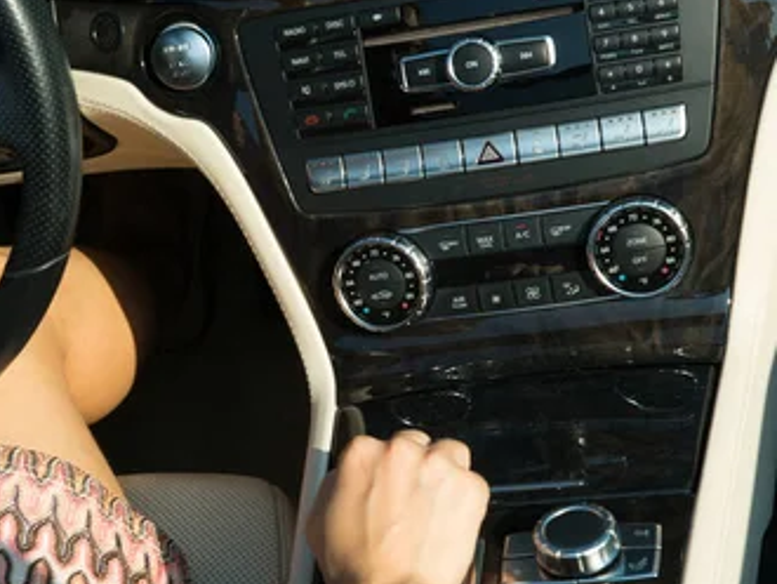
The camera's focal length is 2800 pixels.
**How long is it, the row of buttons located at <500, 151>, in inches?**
It measures roughly 7.8 in.

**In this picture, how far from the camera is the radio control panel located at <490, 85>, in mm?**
About 1473 mm.

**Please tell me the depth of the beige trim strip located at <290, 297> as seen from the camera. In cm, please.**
152.5 cm or so.

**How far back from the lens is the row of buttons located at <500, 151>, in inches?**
Approximately 58.1 in.

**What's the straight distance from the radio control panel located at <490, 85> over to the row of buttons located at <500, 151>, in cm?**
Approximately 3.5 cm.

